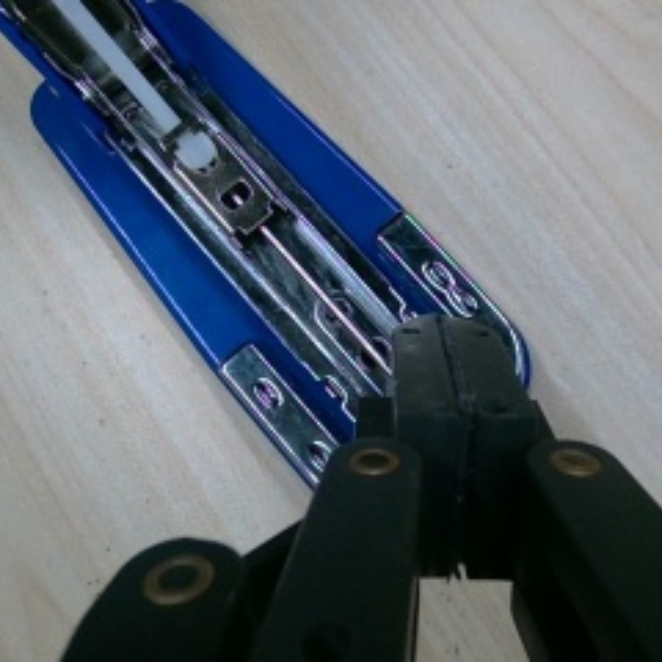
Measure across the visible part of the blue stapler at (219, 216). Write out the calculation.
True size ~ 5.2 cm
Edge pixels: (147, 277), (321, 132)
Apparent size = sqrt((321 - 147)**2 + (277 - 132)**2) = 226 px
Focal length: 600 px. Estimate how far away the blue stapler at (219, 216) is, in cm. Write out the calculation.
Distance = focal length * true size / apparent size = 600 * 5.2 / 226 = 13.8 cm
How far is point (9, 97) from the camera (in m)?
0.154
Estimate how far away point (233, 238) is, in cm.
13.1
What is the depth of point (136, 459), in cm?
13.7
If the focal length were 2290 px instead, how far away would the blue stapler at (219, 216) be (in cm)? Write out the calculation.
Distance = focal length * true size / apparent size = 2290 * 5.2 / 226 = 52.7 cm
